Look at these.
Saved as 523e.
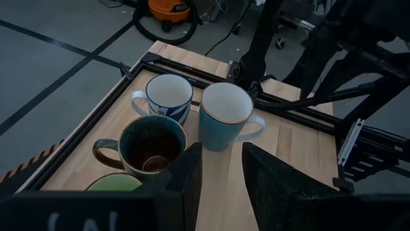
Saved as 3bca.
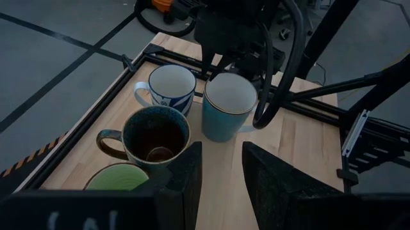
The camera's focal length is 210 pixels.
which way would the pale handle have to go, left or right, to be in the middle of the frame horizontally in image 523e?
Right

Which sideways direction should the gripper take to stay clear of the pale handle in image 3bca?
Right

